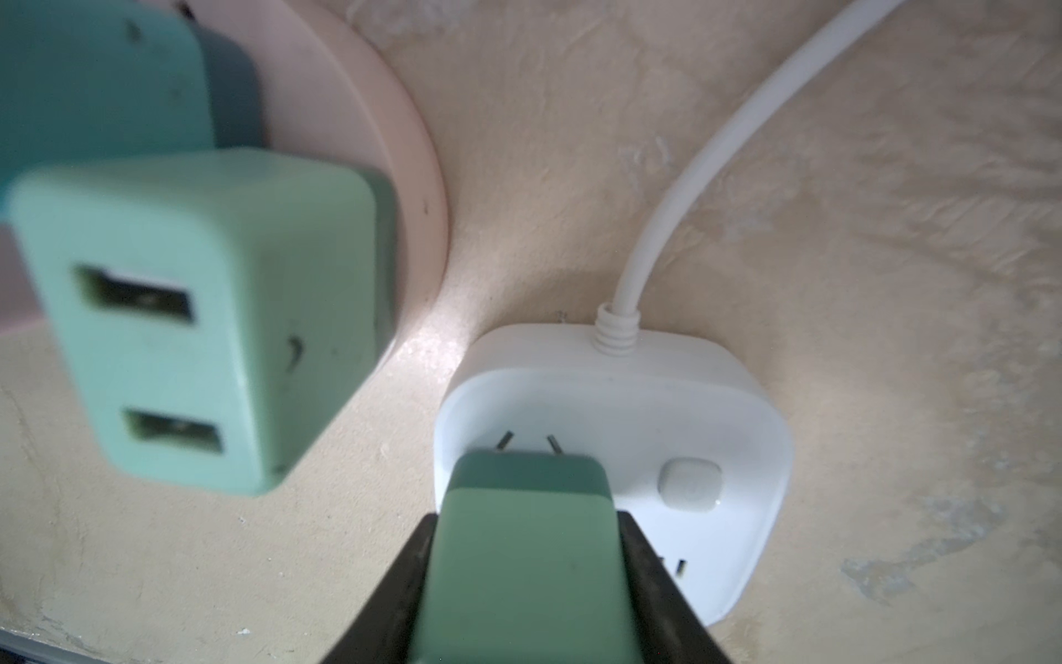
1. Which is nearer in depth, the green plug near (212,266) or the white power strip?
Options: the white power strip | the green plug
the green plug
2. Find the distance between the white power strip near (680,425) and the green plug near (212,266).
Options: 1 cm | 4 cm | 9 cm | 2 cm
9 cm
